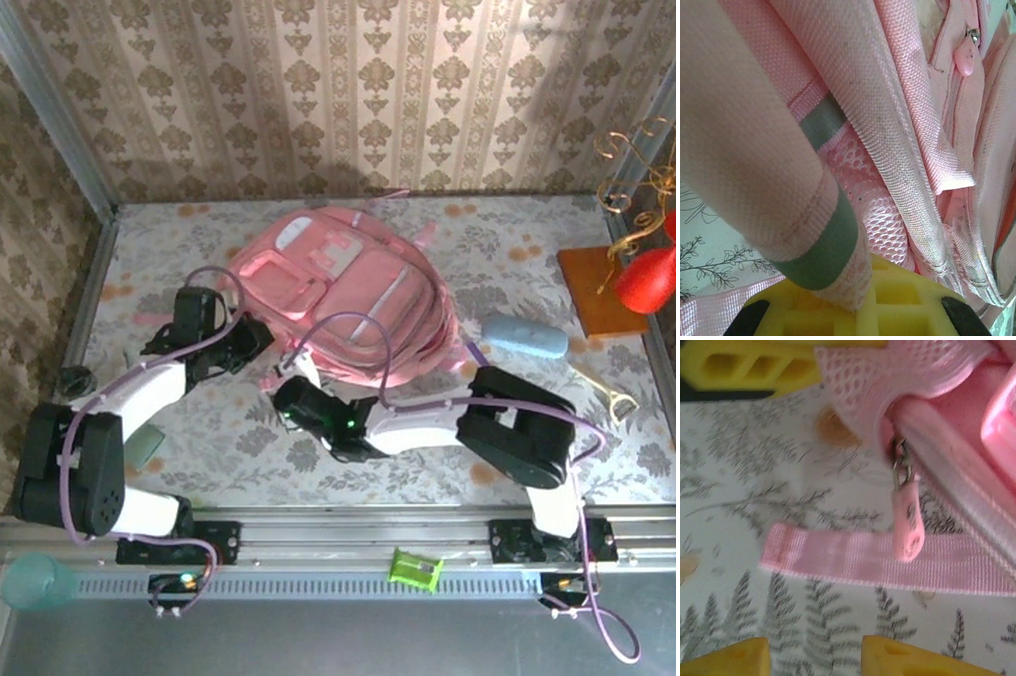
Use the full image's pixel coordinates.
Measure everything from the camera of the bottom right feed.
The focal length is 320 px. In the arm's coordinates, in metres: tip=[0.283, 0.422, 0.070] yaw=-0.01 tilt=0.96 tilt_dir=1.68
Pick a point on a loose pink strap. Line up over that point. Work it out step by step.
Loose pink strap: pixel (875, 560)
Spot straight below the gripper: (834, 672)
Gap right in the picture: about 0.022 m
Gap up in the picture: about 0.051 m
Picture right, in the arm's axes = (cos(yaw), sin(yaw)) = (cos(-0.01), sin(-0.01)) = (1.000, -0.010)
Picture up, in the arm's axes = (-sin(yaw), cos(yaw)) = (0.010, 1.000)
Move = gap right * picture right + gap up * picture up = 0.022 * (1.000, -0.010) + 0.051 * (0.010, 1.000) = (0.023, 0.051) m
Goal = tip + move = (0.283, 0.422) + (0.023, 0.051) = (0.306, 0.473) m
Distance to move = sqrt(0.023^2 + 0.051^2) = 0.056 m
Already lined up (within 0.02 m)? 0.056 >= 0.02, so no
